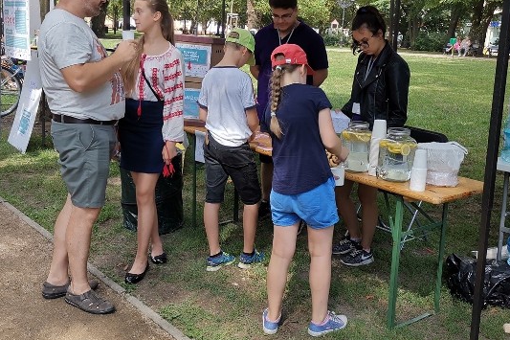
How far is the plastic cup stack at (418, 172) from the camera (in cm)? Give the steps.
Endpoints: (421, 148), (416, 192)
True size ≈ 24.0 cm
Apparent size = √((421 − 416)² + (192 − 148)²) = 44 px
Focal length ≈ 630 px
Distance from the camera = focal length × true size ÷ apparent size = 630 × 24.0 ÷ 44 = 343.6 cm
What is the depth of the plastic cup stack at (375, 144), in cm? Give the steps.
Endpoints: (381, 119), (373, 176)
True size ≈ 33.9 cm
Apparent size = √((381 − 373)² + (176 − 119)²) = 58 px
Distance from the camera = focal length × true size ÷ apparent size = 630 × 33.9 ÷ 58 = 368.2 cm
